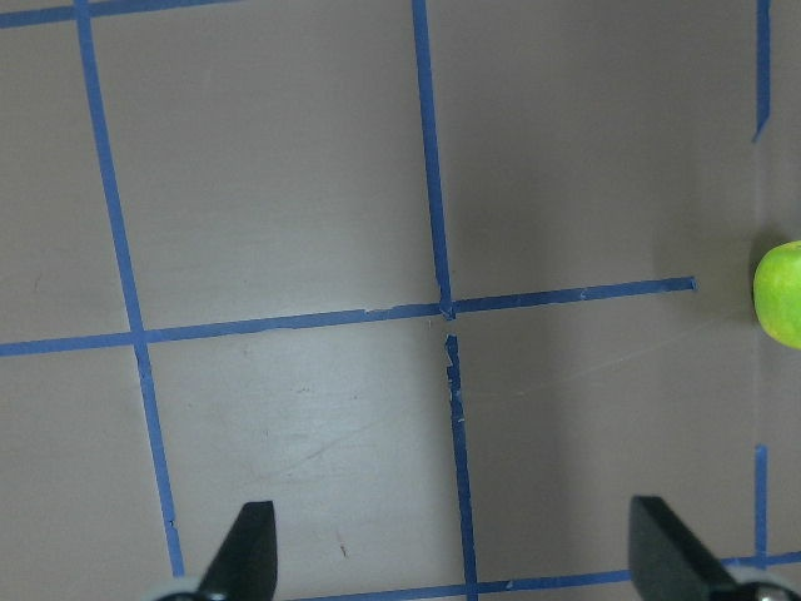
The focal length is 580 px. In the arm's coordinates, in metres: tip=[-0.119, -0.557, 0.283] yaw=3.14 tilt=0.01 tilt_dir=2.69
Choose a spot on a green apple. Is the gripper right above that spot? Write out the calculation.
Green apple: pixel (777, 278)
Where the gripper would land: (420, 333)
Offset right in the image ~ 0.248 m
Offset up in the image ~ 0.039 m
Image right, in the arm's axes = (cos(yaw), sin(yaw)) = (cos(3.14), sin(3.14)) = (-1.000, 0.002)
Image up, in the arm's axes = (-sin(yaw), cos(yaw)) = (-0.002, -1.000)
Move = offset right * image right + offset up * image up = 0.248 * (-1.000, 0.002) + 0.039 * (-0.002, -1.000) = (-0.248, -0.039) m
New position = tip + move = (-0.119, -0.557) + (-0.248, -0.039) = (-0.367, -0.596) m
Length of the move = sqrt((-0.248)**2 + (-0.039)**2) = 0.251 m
Lined up (within 0.02 m)? 0.251 >= 0.02, so no
